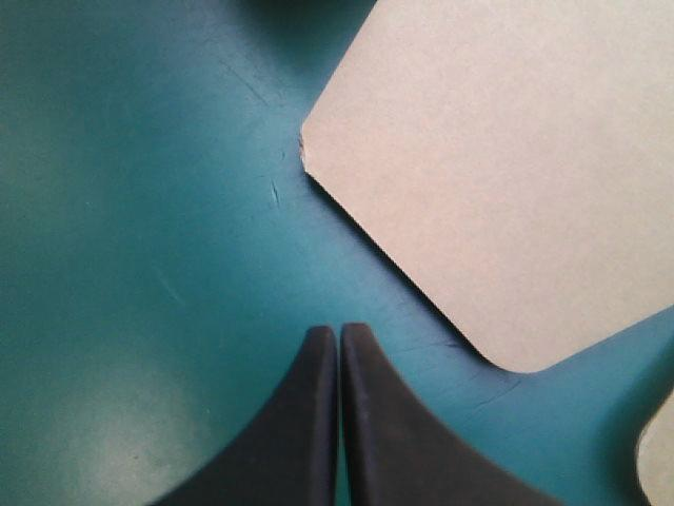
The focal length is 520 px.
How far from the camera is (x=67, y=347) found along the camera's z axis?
0.20 meters

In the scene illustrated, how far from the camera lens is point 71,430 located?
0.628ft

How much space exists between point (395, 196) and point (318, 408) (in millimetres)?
132

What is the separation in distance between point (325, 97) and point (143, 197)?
84 millimetres

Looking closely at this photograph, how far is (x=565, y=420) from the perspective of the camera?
189 mm

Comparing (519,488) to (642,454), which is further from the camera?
(642,454)

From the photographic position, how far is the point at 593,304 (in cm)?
19.6

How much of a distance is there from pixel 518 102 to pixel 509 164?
2.7 centimetres

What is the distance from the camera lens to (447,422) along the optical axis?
0.623 ft

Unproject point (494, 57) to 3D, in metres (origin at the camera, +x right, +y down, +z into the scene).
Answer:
(0.067, -0.070, 0.216)

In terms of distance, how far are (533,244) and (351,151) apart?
0.08m

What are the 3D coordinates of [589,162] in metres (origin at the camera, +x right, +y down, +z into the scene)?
(0.101, -0.025, 0.207)

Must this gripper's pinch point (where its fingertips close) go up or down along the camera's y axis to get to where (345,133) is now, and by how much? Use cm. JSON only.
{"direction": "up", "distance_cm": 6.9}

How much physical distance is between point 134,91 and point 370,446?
0.19 metres

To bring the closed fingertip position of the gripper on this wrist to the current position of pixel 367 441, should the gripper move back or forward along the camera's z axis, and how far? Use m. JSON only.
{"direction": "back", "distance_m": 0.048}

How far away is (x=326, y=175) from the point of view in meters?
0.21

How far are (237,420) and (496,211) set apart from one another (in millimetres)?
125

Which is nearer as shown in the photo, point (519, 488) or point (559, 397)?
point (519, 488)

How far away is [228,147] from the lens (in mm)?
211

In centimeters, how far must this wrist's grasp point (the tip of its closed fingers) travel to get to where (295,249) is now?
8.7

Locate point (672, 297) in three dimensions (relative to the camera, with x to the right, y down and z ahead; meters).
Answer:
(0.126, 0.026, 0.196)

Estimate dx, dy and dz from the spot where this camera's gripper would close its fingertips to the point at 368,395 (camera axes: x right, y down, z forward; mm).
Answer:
(4, -4, -34)

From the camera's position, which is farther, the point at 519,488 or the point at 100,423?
the point at 100,423

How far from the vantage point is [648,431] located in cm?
18.7

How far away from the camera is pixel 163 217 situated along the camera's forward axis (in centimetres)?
20.6
